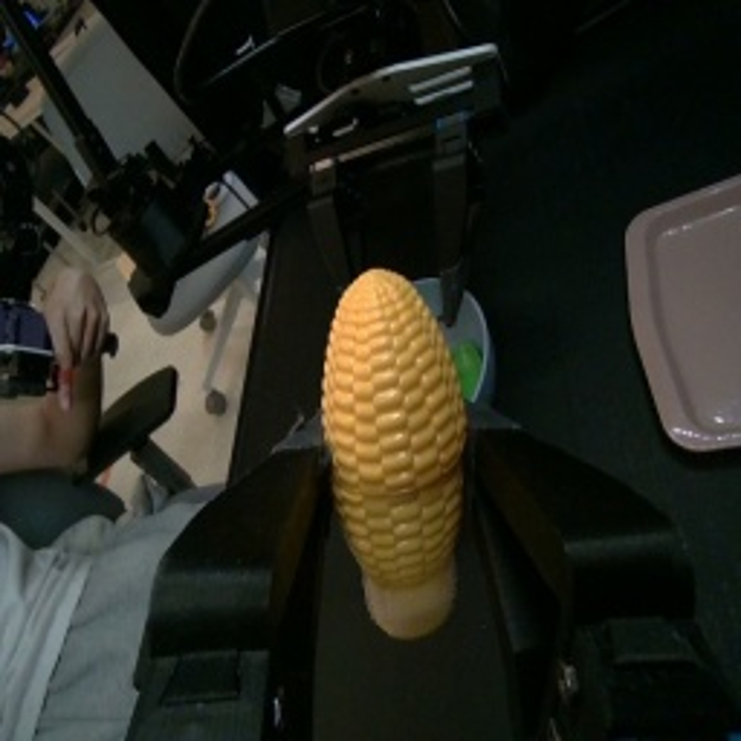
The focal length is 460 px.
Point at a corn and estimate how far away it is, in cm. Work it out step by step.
Position in the image: (395, 435)
Opposite edges: (334, 454), (464, 454)
Size in pixels = 464 - 334 = 130 px
Physical size: about 3.3 cm
Depth = focal length * physical size / size in pixels = 460 * 3.3 / 130 = 11.7 cm
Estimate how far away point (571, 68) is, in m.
0.50
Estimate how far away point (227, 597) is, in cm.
7.1
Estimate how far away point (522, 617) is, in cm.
10.5
